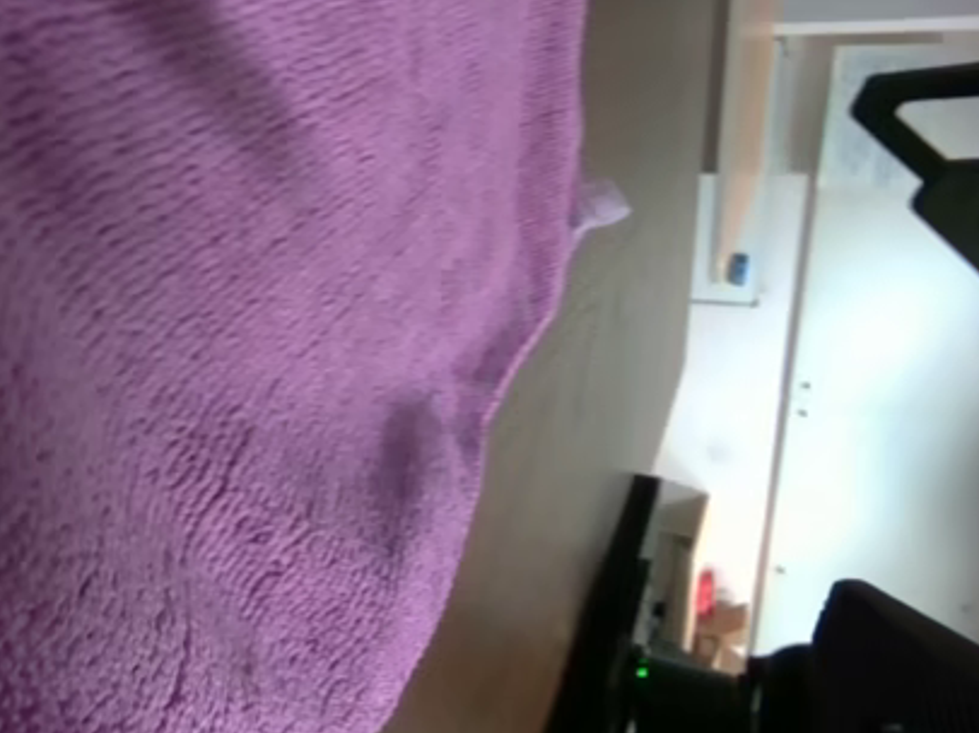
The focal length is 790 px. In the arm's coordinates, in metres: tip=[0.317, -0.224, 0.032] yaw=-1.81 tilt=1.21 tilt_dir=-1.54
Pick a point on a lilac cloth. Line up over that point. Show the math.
Lilac cloth: pixel (121, 160)
Spot straight below the gripper: (243, 576)
Gap right in the image ≈ -0.006 m
Gap up in the image ≈ 0.054 m
Image right, in the arm's axes = (cos(yaw), sin(yaw)) = (cos(-1.81), sin(-1.81)) = (-0.237, -0.972)
Image up, in the arm's axes = (-sin(yaw), cos(yaw)) = (0.972, -0.237)
Move = gap right × image right + gap up × image up = -0.006 × (-0.237, -0.972) + 0.054 × (0.972, -0.237) = (0.054, -0.007) m
Goal = tip + move = (0.317, -0.224) + (0.054, -0.007) = (0.371, -0.231) m
Length of the move = √(0.054² + (-0.007)²) = 0.054 m
Lined up before the move (within 0.02 m)? 0.054 ≥ 0.02, so no
